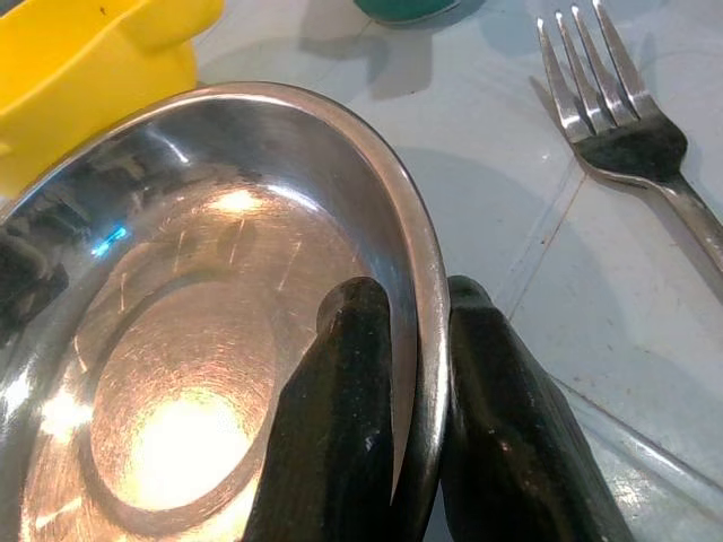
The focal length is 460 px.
Camera-to-pixel x=423, y=208 range?
(A) 0.048 meters
(B) 0.181 meters
(C) 0.093 meters
(C)
Check which of pixel x=491, y=405 and pixel x=53, y=372 is farther from the camera.
(A) pixel x=491, y=405
(B) pixel x=53, y=372
(B)
From the camera's point of view, how much farther is pixel x=105, y=68 than pixel x=442, y=378?
(A) 0.033 meters
(B) 0.066 meters
(B)
Quick check: how far is pixel x=507, y=297 from pixel x=53, y=372?
(A) 0.048 meters
(B) 0.084 meters
(C) 0.148 meters
(C)
What's the camera depth reading for pixel x=308, y=105?
(A) 0.118 meters
(B) 0.014 meters
(C) 0.058 meters
(D) 0.028 meters
(A)
What's the as-the-crow-flies distance from pixel x=491, y=405 to pixel x=105, y=68?
(A) 0.271 meters
(B) 0.142 meters
(B)
please estimate depth for pixel x=507, y=297
(A) 0.114 meters
(B) 0.241 meters
(A)
